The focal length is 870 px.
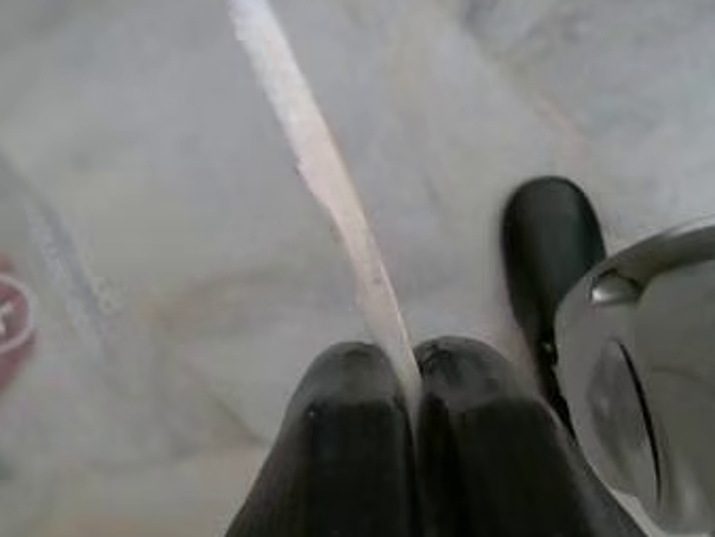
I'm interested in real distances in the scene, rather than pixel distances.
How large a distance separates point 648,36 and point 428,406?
0.603 metres

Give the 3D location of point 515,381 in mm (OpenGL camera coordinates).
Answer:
(16, -12, -88)

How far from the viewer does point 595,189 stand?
0.631 m

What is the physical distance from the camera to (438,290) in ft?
2.138

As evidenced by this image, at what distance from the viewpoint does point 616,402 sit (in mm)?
295

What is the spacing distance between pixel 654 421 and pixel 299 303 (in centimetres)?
43.7

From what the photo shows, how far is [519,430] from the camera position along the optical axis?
0.238 ft

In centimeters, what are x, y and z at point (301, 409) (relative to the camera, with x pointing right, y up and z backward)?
(-0.5, -1.3, -8.1)

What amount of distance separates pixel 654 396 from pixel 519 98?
1.366 ft

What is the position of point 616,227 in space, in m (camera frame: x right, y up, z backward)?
(0.187, 0.029, -0.630)

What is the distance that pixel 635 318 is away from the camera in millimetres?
279

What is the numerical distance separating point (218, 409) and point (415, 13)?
337 millimetres

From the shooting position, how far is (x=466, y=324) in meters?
0.650

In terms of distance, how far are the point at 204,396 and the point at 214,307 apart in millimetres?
72

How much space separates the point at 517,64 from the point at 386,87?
9.7 cm

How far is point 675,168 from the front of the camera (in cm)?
62.3

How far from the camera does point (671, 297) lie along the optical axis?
256mm

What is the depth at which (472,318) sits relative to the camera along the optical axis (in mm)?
648
